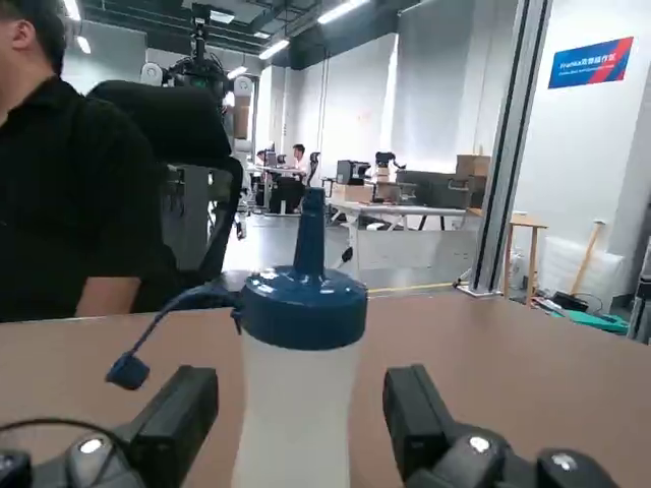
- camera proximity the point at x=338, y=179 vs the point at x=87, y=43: The point at x=338, y=179.
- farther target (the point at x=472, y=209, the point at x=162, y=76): The point at x=472, y=209.
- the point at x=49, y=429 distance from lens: 0.29 m.
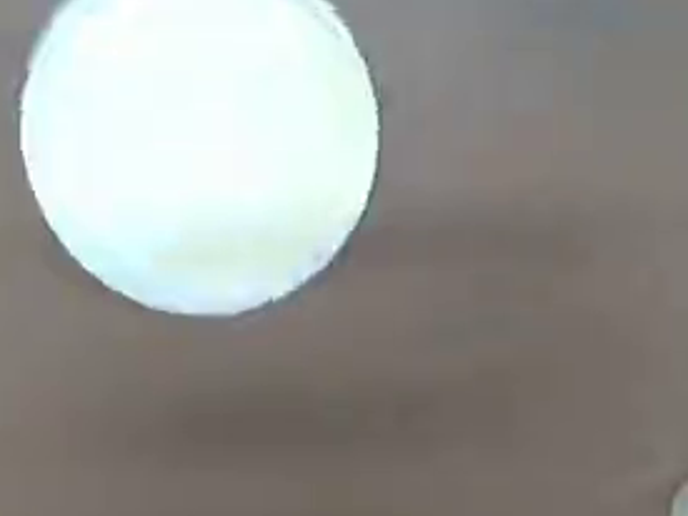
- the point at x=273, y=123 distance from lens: 0.52 m.
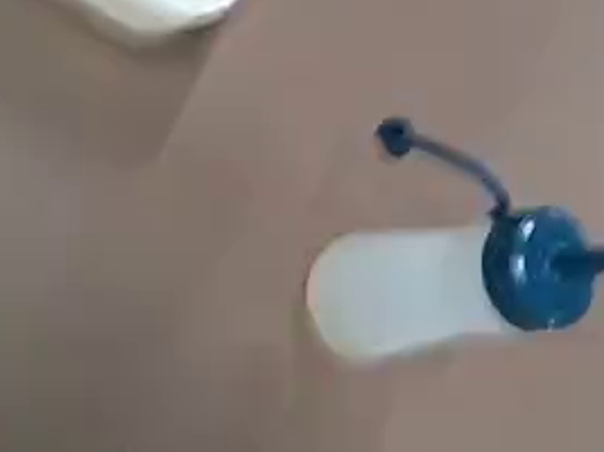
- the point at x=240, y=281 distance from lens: 0.47 m.
